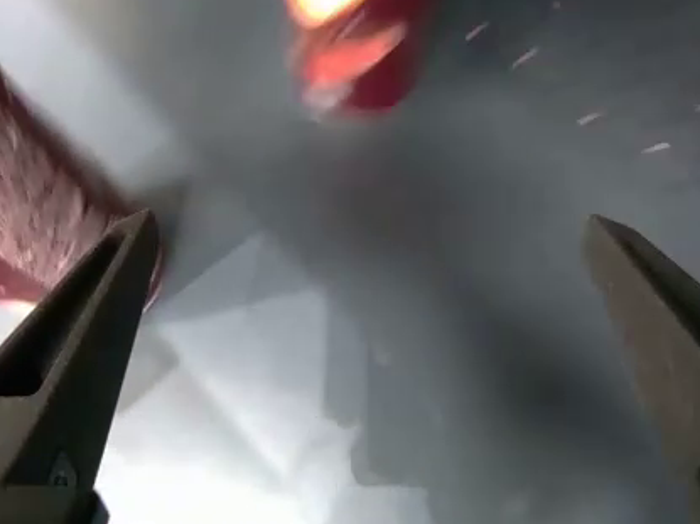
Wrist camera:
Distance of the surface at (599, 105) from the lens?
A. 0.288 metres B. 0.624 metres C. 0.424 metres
A
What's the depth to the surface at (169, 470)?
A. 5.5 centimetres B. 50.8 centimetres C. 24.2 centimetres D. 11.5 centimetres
C
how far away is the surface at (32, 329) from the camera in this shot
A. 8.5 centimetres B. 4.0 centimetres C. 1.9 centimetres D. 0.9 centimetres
A
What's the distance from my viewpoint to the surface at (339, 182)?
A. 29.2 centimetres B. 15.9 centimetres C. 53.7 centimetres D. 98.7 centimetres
A
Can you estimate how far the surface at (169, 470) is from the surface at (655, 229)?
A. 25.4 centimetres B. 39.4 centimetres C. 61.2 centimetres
A
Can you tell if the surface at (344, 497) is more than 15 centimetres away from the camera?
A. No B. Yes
B
